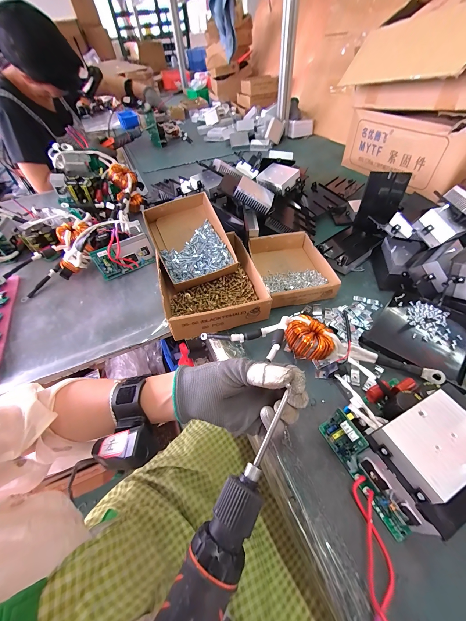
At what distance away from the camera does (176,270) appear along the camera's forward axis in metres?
0.466

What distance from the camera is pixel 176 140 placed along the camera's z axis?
3.833ft

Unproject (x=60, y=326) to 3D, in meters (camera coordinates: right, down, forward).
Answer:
(-0.338, 0.031, 0.472)

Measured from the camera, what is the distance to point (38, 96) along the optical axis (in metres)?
0.936

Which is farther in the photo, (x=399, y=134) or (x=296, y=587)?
(x=399, y=134)

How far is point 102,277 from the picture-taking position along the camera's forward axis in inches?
21.73

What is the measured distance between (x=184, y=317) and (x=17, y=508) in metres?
0.255

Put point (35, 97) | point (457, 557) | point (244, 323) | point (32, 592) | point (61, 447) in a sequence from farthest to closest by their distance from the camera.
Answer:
1. point (35, 97)
2. point (244, 323)
3. point (61, 447)
4. point (457, 557)
5. point (32, 592)

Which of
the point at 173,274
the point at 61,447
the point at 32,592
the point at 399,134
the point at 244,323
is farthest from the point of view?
the point at 399,134

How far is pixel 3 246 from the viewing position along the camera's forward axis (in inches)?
23.46

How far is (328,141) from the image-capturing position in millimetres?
1021

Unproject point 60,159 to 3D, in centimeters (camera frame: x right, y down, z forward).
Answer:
(-47.4, -41.6, 66.3)

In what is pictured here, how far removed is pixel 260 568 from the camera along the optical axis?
12.59 inches

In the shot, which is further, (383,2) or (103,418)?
(383,2)

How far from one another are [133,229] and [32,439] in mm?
467

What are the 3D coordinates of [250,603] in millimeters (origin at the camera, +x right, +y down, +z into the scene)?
(21, 354, 290)

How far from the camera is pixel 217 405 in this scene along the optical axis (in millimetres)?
243

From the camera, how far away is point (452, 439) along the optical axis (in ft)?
0.717

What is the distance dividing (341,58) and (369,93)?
0.452 metres

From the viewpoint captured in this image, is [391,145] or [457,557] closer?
[457,557]

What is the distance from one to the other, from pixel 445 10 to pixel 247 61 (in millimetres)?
1224

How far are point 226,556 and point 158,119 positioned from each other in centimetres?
142.4

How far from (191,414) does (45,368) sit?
1.015 feet
